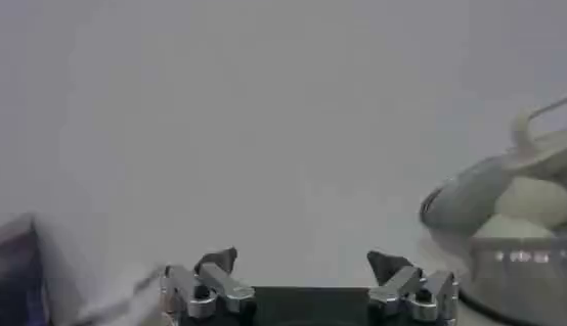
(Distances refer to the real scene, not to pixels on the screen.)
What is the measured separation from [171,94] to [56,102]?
226mm

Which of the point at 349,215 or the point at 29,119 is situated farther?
the point at 29,119

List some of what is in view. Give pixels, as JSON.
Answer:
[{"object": "steamer", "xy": [534, 279]}]

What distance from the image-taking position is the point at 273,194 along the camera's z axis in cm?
57.9

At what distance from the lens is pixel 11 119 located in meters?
0.646

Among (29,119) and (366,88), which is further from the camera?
(29,119)

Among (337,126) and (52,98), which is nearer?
(337,126)

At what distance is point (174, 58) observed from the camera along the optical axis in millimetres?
592

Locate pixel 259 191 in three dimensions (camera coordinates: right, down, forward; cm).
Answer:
(-4.1, 4.9, 58.2)

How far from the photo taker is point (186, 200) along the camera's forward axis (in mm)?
600

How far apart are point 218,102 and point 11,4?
1.389 feet

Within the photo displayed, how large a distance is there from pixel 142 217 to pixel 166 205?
51 millimetres

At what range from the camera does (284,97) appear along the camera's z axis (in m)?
0.569

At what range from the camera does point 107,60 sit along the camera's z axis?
61.0 cm

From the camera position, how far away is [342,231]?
1.848ft

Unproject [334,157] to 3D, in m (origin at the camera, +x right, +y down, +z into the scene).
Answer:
(0.084, -0.008, 0.563)

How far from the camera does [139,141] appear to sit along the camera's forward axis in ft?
2.001

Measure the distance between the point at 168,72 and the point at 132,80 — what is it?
69mm
